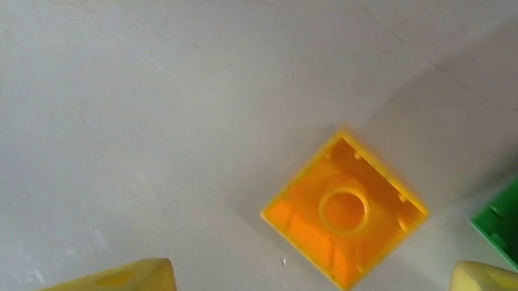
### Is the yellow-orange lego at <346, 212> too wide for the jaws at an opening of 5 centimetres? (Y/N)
N.

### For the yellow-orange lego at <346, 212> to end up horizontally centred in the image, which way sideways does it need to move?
Left.

